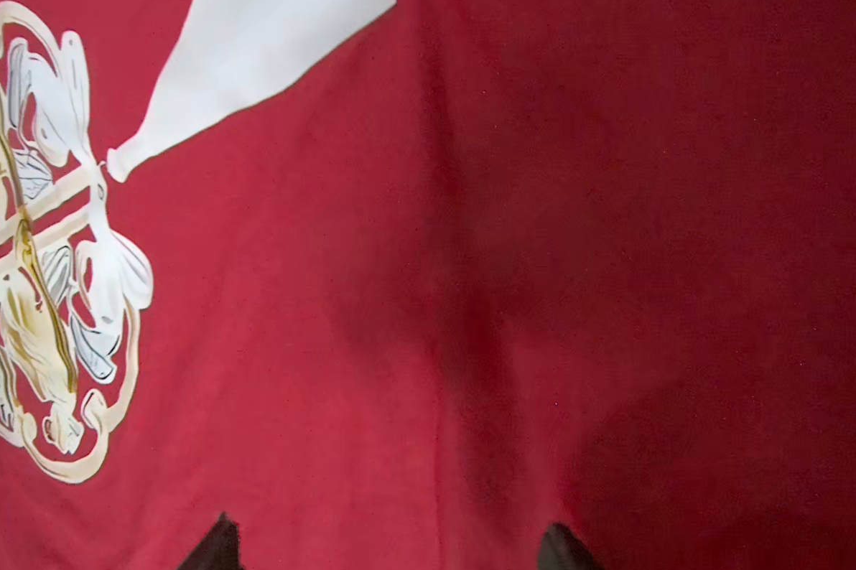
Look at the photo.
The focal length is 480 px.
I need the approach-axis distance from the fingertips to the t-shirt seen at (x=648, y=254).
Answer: 2.4 centimeters
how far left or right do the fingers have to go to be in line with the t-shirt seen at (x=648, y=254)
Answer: Right: 5.2 centimeters
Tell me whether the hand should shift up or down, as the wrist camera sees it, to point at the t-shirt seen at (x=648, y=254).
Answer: Up
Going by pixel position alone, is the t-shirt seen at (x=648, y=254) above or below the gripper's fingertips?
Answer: Above
